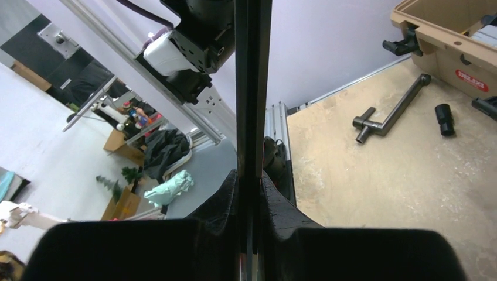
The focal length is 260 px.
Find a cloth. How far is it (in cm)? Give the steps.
Location: (164, 192)
Opposite edges: (149, 202), (192, 177)
Span in pixels = √((192 − 149)² + (202 − 177)²) = 50 px
Real span ≈ 17.5 cm
Distance from the camera = focal length × real span / span in pixels = 260 × 17.5 / 50 = 91.0 cm
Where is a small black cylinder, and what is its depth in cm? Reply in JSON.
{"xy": [442, 108], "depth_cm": 54.0}
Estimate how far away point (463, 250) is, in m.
0.405
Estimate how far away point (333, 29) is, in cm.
72.0
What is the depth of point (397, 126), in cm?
60.7
